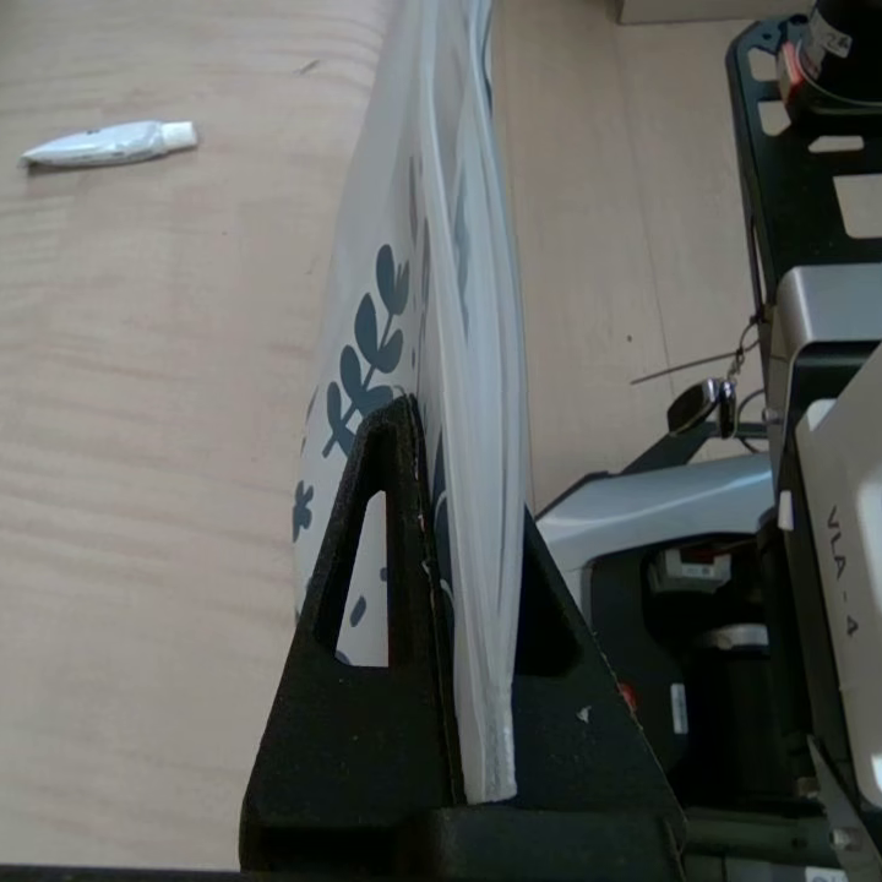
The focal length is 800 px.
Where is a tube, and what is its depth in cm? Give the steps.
Location: (110, 143)
Endpoints: (21, 161), (196, 132)
Apparent size = √((196 − 21)² + (161 − 132)²) = 177 px
Real size ≈ 7.6 cm
Depth = focal length × real size / apparent size = 800 × 7.6 / 177 = 34.4 cm
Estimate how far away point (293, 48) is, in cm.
35.2
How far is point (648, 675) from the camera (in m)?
0.727
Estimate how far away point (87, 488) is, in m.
0.262
